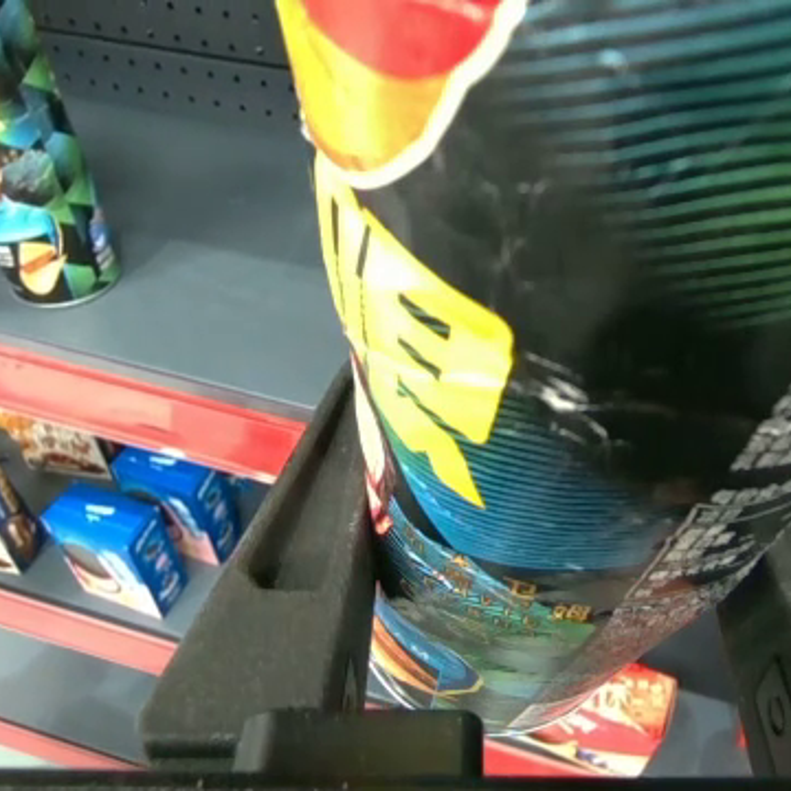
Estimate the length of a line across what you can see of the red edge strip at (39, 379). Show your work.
Real span ≈ 3.4 cm
Endpoints: (31, 413), (45, 360)
Span in pixels = √((45 − 31)² + (413 − 360)²) = 55 px
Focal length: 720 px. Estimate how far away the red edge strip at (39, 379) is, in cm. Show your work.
Distance from the camera = focal length × real span / span in pixels = 720 × 3.4 / 55 = 44.5 cm
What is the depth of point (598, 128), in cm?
3.9
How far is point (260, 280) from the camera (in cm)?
48.9
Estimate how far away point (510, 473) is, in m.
0.063
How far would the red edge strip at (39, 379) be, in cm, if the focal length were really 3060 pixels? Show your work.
Distance from the camera = focal length × real span / span in pixels = 3060 × 3.4 / 55 = 189.2 cm
